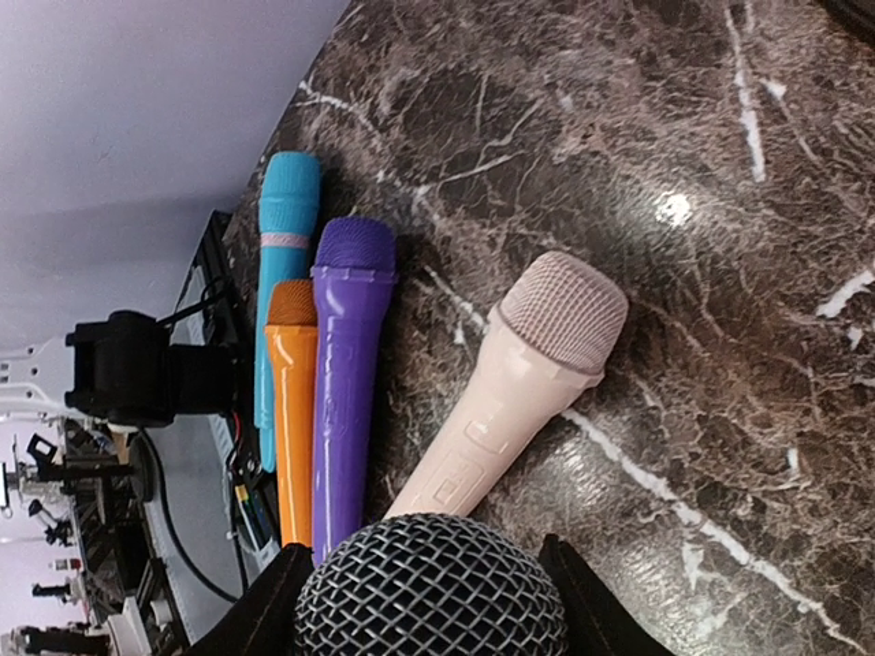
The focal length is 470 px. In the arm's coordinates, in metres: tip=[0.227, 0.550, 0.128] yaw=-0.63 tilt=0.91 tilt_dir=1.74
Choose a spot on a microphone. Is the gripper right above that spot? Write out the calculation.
Microphone: pixel (557, 321)
Where the gripper would land: (426, 567)
Gap right in the picture ≈ -0.002 m
Gap up in the picture ≈ 0.062 m
Picture right, in the arm's axes = (cos(yaw), sin(yaw)) = (cos(-0.63), sin(-0.63)) = (0.808, -0.589)
Picture up, in the arm's axes = (-sin(yaw), cos(yaw)) = (0.589, 0.808)
Move = gap right · picture right + gap up · picture up = -0.002 · (0.808, -0.589) + 0.062 · (0.589, 0.808) = (0.035, 0.051) m
Target = tip + move = (0.227, 0.550) + (0.035, 0.051) = (0.262, 0.601) m
Distance to move = √(0.035² + 0.051²) = 0.062 m
Lined up (within 0.02 m)? 0.062 ≥ 0.02, so no
